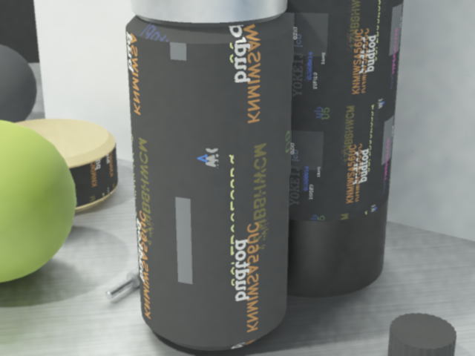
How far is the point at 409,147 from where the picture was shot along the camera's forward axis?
439mm

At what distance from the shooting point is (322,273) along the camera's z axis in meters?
0.378

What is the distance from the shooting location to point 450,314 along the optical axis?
1.211 ft

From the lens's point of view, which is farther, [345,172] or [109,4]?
[109,4]

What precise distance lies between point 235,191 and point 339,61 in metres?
0.076

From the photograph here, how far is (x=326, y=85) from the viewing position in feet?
1.127

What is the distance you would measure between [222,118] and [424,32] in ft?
0.534

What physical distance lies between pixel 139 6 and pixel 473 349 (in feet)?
0.650

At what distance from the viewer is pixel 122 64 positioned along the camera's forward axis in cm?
52.5

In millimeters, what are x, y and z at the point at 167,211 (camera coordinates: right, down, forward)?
(-27, 13, 316)

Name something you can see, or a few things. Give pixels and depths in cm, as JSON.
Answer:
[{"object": "cap", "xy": [421, 336], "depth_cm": 32.7}]

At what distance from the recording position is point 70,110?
22.17 inches

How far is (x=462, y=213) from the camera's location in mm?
436

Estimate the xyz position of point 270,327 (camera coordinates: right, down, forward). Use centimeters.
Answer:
(1.4, 6.4, 34.5)

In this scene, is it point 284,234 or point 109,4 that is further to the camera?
point 109,4

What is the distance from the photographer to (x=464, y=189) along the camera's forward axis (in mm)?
430

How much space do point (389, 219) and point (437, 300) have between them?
3.41 inches

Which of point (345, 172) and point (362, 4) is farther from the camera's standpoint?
point (345, 172)
